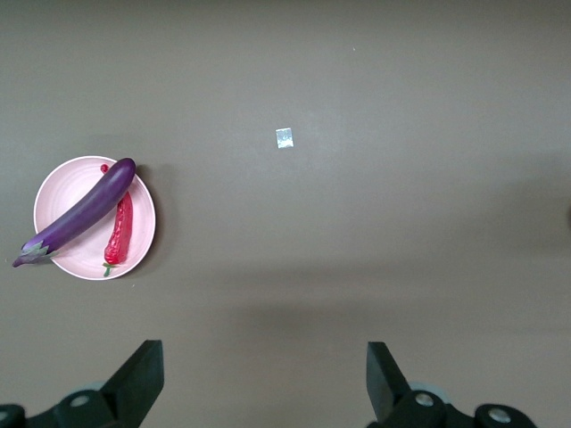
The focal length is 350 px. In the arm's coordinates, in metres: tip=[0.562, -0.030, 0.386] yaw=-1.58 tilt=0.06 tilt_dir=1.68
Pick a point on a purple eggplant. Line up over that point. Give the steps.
Purple eggplant: at (110, 189)
Where the gripper would land: (296, 233)
Gap right in the picture ~ -0.272 m
Gap up in the picture ~ 0.076 m
Picture right, in the arm's axes = (cos(yaw), sin(yaw)) = (cos(-1.58), sin(-1.58)) = (-0.009, -1.000)
Picture up, in the arm's axes = (-sin(yaw), cos(yaw)) = (1.000, -0.009)
Move = gap right * picture right + gap up * picture up = -0.272 * (-0.009, -1.000) + 0.076 * (1.000, -0.009) = (0.078, 0.271) m
New position = tip + move = (0.562, -0.030) + (0.078, 0.271) = (0.640, 0.241) m
Length of the move = sqrt(0.078**2 + 0.271**2) = 0.282 m
Already lined up (within 0.02 m)? 0.282 >= 0.02, so no
